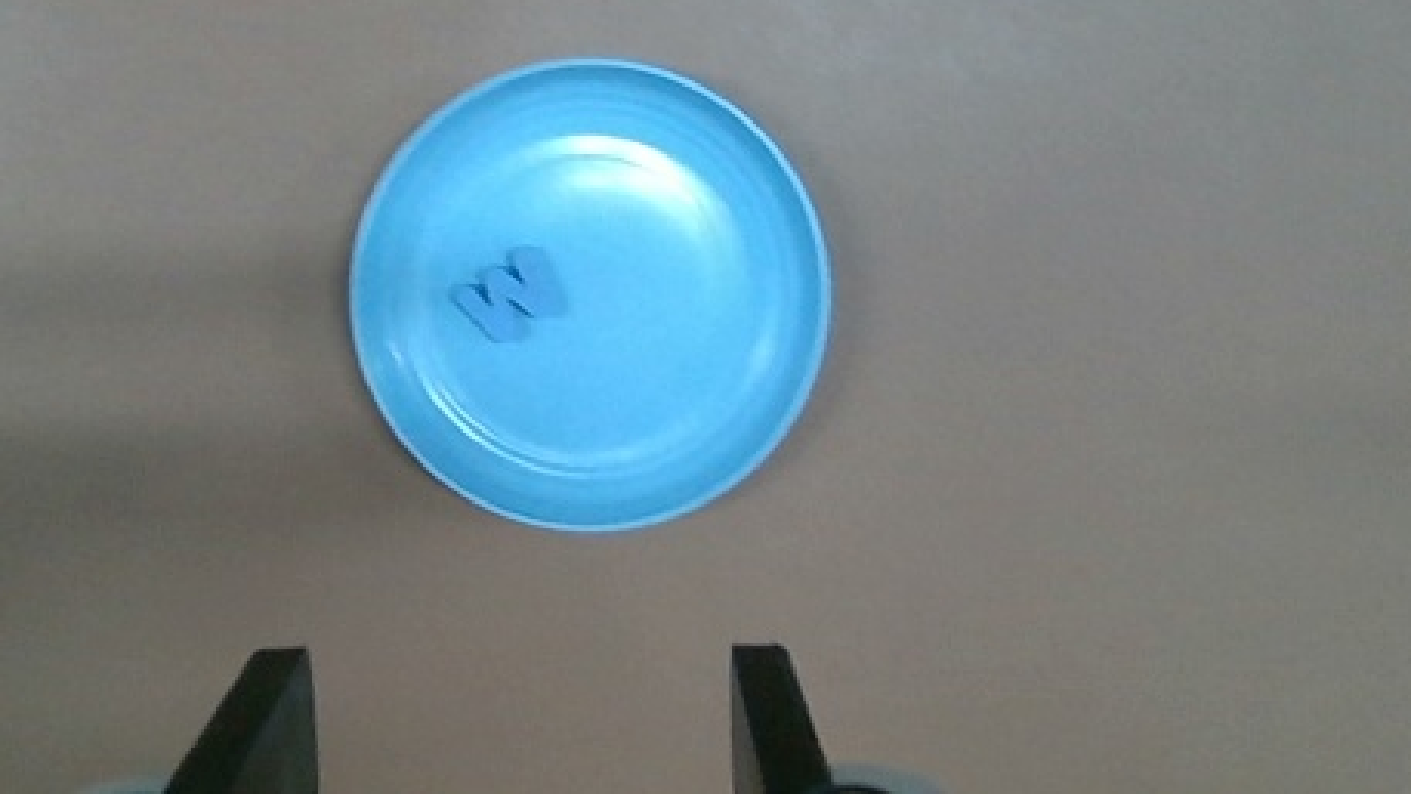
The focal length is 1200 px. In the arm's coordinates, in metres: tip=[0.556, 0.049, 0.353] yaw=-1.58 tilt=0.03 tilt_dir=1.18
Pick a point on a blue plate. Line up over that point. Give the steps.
Blue plate: pixel (588, 254)
Going straight down, the gripper lands at: (589, 311)
Gap right in the image ≈ 0.001 m
Gap up in the image ≈ 0.024 m
Image right, in the arm's axes = (cos(yaw), sin(yaw)) = (cos(-1.58), sin(-1.58)) = (-0.009, -1.000)
Image up, in the arm's axes = (-sin(yaw), cos(yaw)) = (1.000, -0.009)
Move = gap right × image right + gap up × image up = 0.001 × (-0.009, -1.000) + 0.024 × (1.000, -0.009) = (0.024, -0.001) m
Goal = tip + move = (0.556, 0.049) + (0.024, -0.001) = (0.580, 0.048) m
Distance to move = √(0.024² + (-0.001)²) = 0.024 m
Lined up before the move (within 0.02 m)? 0.024 ≥ 0.02, so no
